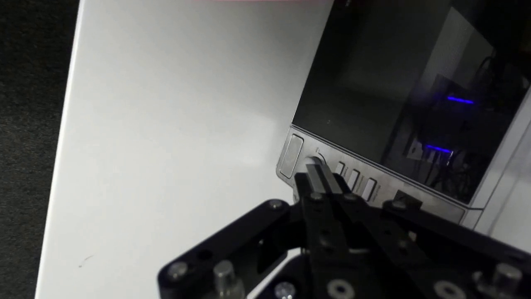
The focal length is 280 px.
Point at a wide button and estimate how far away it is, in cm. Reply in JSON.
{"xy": [291, 155], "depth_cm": 39.5}
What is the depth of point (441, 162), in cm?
24.2
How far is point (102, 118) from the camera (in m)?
0.298
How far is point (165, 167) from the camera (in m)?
0.351
